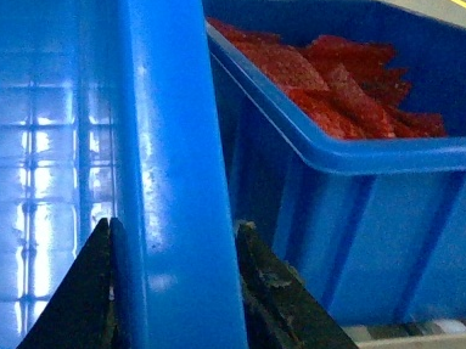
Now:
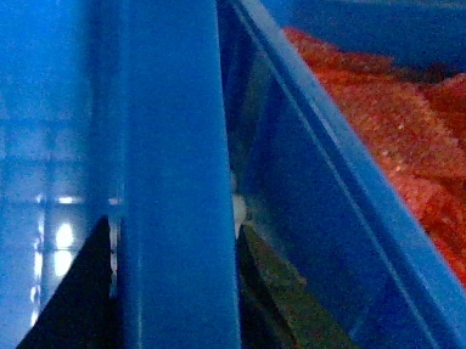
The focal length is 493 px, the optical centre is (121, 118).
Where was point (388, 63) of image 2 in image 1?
[276, 39]
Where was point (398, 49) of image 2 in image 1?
[286, 31]
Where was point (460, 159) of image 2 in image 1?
[318, 80]
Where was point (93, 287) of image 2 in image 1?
on the gripper
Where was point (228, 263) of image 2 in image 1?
on the gripper
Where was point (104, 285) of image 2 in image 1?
on the gripper
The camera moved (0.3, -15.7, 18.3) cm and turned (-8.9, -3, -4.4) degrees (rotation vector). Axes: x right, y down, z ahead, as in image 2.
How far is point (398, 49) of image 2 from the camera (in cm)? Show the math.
Match in image 1: (286, 31)
Lens distortion: small
Without the rotation = (286, 31) rotated by (8.9, 3, 4.4) degrees = (332, -38)
Parallax in y = -38 - 49 = -87 px
Pixels from centre = -38 - 118 = -156 px
Depth = (focal length * move down - pixels from centre * move ahead) / parallax = (493 * (-15.7) - (-156) * 18.3) / (-87) = (-7740.1 - (-2854.8)) / (-87) = -4885.3 / (-87) = 56.2 cm
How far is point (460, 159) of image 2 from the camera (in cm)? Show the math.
Match in image 1: (318, 80)
Lens distortion: small
Without the rotation = (318, 80) rotated by (8.9, 3, 4.4) degrees = (359, 17)
Parallax in y = 17 - 159 = -142 px
Pixels from centre = 17 - 118 = -101 px
Depth = (focal length * move down - pixels from centre * move ahead) / parallax = (493 * (-15.7) - (-101) * 18.3) / (-142) = (-7740.1 - (-1848.3)) / (-142) = -5891.8 / (-142) = 41.5 cm
